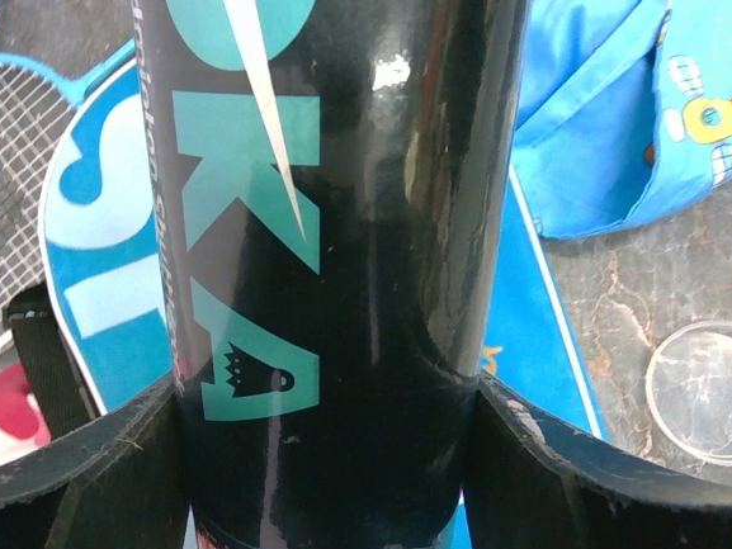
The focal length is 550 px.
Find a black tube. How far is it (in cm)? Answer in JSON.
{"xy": [329, 269], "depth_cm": 7.9}
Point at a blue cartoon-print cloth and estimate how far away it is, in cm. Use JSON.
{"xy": [669, 88], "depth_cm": 25.1}
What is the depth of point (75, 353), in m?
0.260
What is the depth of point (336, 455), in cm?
9.4
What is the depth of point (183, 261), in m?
0.088
